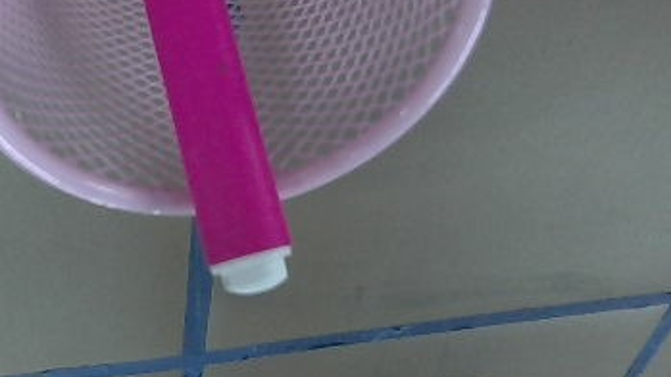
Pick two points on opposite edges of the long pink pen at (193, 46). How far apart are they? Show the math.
Real size ~ 1.4 cm
Edges: (157, 56), (235, 36)
Size in the image = sqrt((235 - 157)**2 + (56 - 36)**2) = 81 px
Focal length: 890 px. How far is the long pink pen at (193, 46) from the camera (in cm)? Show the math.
Depth = focal length * real size / size in the image = 890 * 1.4 / 81 = 15.4 cm
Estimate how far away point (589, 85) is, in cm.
31.7
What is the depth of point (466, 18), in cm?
15.3
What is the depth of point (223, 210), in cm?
15.0
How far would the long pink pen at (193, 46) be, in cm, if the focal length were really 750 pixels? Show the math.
Depth = focal length * real size / size in the image = 750 * 1.4 / 81 = 13.0 cm
